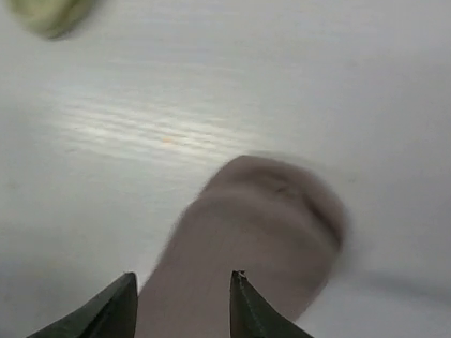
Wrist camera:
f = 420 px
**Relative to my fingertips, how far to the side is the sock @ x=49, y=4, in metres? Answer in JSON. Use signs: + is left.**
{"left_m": 0.077}

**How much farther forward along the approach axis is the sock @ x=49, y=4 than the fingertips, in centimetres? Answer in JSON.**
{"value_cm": 15.9}

